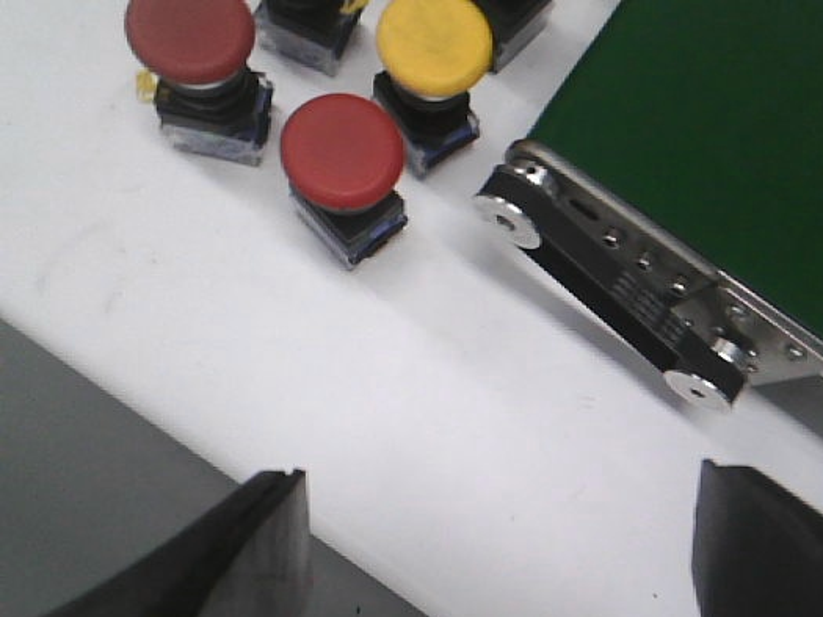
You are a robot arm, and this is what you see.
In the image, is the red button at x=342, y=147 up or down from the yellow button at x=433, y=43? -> down
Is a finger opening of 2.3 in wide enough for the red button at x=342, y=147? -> yes
